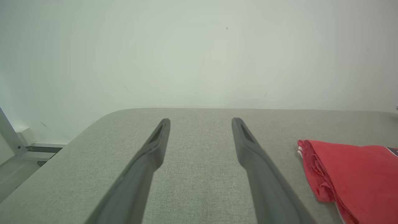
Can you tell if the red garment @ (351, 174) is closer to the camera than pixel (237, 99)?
yes
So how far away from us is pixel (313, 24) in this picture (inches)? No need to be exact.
21 in
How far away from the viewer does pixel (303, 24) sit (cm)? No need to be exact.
53 cm
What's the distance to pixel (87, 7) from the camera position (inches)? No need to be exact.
20 in
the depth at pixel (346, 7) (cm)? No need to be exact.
50 cm
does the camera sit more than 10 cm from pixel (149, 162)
no
